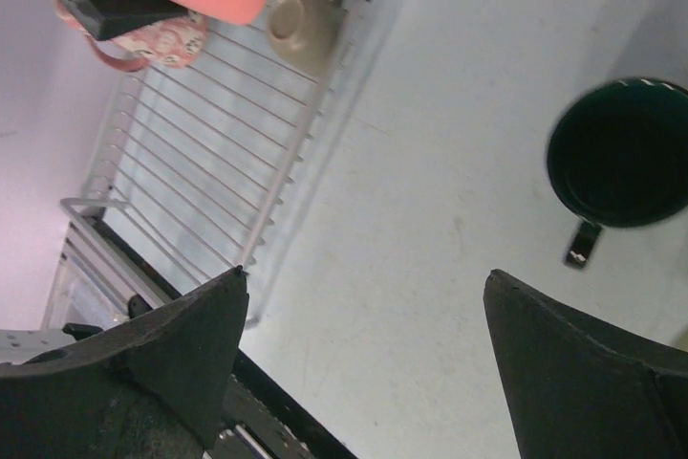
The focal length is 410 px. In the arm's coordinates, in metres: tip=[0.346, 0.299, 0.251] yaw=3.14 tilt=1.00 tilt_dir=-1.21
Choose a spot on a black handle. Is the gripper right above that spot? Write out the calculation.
Black handle: pixel (590, 229)
Where the gripper would land: (499, 252)
Error right in the image: about 0.071 m
Error up in the image: about 0.018 m
Image right, in the arm's axes = (cos(yaw), sin(yaw)) = (cos(3.14), sin(3.14)) = (-1.000, 0.002)
Image up, in the arm's axes = (-sin(yaw), cos(yaw)) = (-0.002, -1.000)
Move = error right * image right + error up * image up = 0.071 * (-1.000, 0.002) + 0.018 * (-0.002, -1.000) = (-0.071, -0.018) m
New position = tip + move = (0.346, 0.299) + (-0.071, -0.018) = (0.275, 0.281) m
Distance to move = sqrt((-0.071)^2 + (-0.018)^2) = 0.073 m
Lined up (within 0.02 m)? 0.073 >= 0.02, so no
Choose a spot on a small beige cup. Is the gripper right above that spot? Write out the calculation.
Small beige cup: pixel (302, 19)
Where the gripper would land: (499, 252)
Error right in the image: about -0.136 m
Error up in the image: about 0.192 m
Image right, in the arm's axes = (cos(yaw), sin(yaw)) = (cos(3.14), sin(3.14)) = (-1.000, 0.002)
Image up, in the arm's axes = (-sin(yaw), cos(yaw)) = (-0.002, -1.000)
Move = error right * image right + error up * image up = -0.136 * (-1.000, 0.002) + 0.192 * (-0.002, -1.000) = (0.136, -0.192) m
New position = tip + move = (0.346, 0.299) + (0.136, -0.192) = (0.482, 0.107) m
Distance to move = sqrt(0.136^2 + (-0.192)^2) = 0.235 m
Lined up (within 0.02 m)? 0.235 >= 0.02, so no
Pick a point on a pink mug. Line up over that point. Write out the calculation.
Pink mug: pixel (167, 42)
Where the gripper would land: (499, 252)
Error right in the image: about -0.321 m
Error up in the image: about 0.218 m
Image right, in the arm's axes = (cos(yaw), sin(yaw)) = (cos(3.14), sin(3.14)) = (-1.000, 0.002)
Image up, in the arm's axes = (-sin(yaw), cos(yaw)) = (-0.002, -1.000)
Move = error right * image right + error up * image up = -0.321 * (-1.000, 0.002) + 0.218 * (-0.002, -1.000) = (0.321, -0.219) m
New position = tip + move = (0.346, 0.299) + (0.321, -0.219) = (0.667, 0.080) m
Distance to move = sqrt(0.321^2 + (-0.219)^2) = 0.389 m
Lined up already (within 0.02 m)? 0.389 >= 0.02, so no
